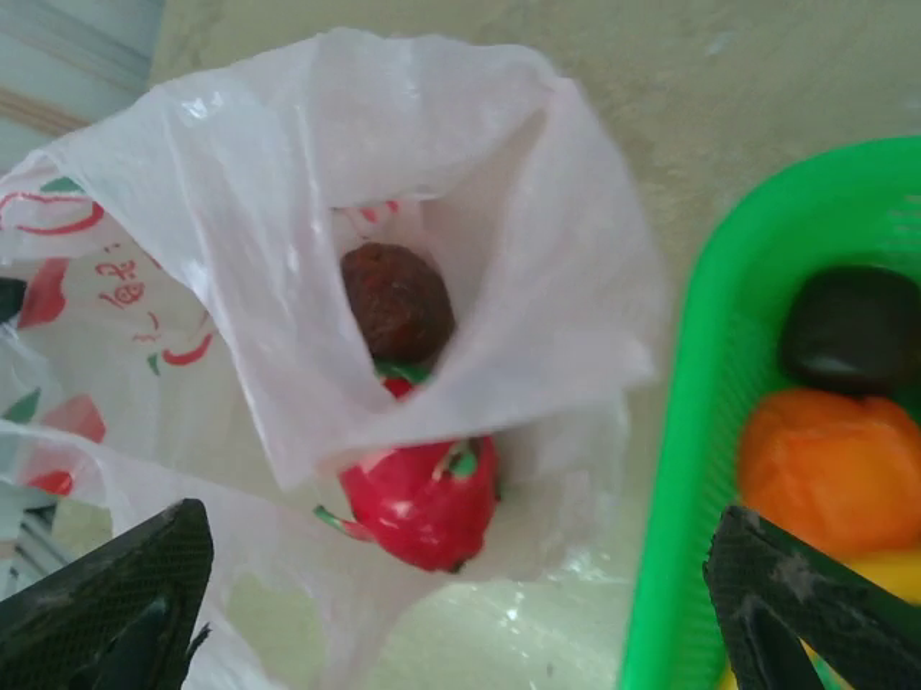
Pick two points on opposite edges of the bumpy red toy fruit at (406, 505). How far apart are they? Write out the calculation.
Real span ≈ 8.0 cm
Endpoints: (351, 505), (495, 505)
Span in the image = 495 - 351 = 144 px
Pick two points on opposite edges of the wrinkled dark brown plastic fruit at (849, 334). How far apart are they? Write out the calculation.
Real span ≈ 5.5 cm
Endpoints: (849, 266), (849, 393)
Span in the image = 393 - 266 = 127 px
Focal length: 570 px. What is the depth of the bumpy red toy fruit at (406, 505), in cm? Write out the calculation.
Depth = focal length · real span / span in the image = 570 · 8.0 / 144 = 31.7 cm
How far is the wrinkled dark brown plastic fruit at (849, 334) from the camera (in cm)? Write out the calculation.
Depth = focal length · real span / span in the image = 570 · 5.5 / 127 = 24.7 cm
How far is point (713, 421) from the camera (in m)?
0.232
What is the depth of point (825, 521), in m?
0.224
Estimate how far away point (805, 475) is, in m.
0.225
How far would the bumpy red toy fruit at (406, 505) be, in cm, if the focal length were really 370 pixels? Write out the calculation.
Depth = focal length · real span / span in the image = 370 · 8.0 / 144 = 20.6 cm
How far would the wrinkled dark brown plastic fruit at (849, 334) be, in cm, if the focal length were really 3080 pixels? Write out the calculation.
Depth = focal length · real span / span in the image = 3080 · 5.5 / 127 = 133.4 cm
